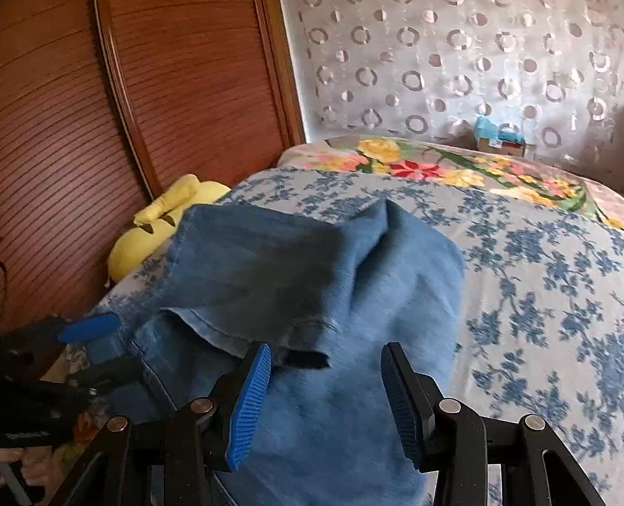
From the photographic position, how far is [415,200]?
44.7 cm

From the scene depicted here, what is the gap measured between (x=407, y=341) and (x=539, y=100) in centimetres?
198.9

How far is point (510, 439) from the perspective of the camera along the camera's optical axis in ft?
0.198

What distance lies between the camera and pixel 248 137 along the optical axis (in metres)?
1.112

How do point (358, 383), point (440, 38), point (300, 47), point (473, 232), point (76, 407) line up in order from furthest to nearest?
point (300, 47)
point (440, 38)
point (473, 232)
point (358, 383)
point (76, 407)

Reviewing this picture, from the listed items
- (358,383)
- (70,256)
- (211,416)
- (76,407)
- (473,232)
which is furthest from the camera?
(70,256)

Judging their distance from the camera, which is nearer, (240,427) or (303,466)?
(240,427)

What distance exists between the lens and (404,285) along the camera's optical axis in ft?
0.853

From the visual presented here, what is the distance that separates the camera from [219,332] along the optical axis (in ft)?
0.773

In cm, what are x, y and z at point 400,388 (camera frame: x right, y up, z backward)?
(2.9, -4.3, -8.8)

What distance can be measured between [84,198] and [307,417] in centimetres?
74.5

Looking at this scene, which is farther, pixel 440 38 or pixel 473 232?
pixel 440 38

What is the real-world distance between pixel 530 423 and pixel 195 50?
3.694ft

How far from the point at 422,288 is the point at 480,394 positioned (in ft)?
0.362

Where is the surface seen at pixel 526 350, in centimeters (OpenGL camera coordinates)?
(20.1, -8.6, -22.1)

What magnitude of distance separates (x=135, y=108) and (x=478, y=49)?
5.978 ft

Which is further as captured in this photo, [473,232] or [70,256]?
[70,256]

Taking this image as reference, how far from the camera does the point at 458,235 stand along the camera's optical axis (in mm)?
367

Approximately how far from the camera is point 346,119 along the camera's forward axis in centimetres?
210.2

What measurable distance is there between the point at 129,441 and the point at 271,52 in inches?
53.73

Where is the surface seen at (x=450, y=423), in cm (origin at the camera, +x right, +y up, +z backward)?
(3.8, -4.6, -6.7)

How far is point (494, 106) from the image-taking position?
59.54 inches

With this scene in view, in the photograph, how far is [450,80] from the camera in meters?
1.555
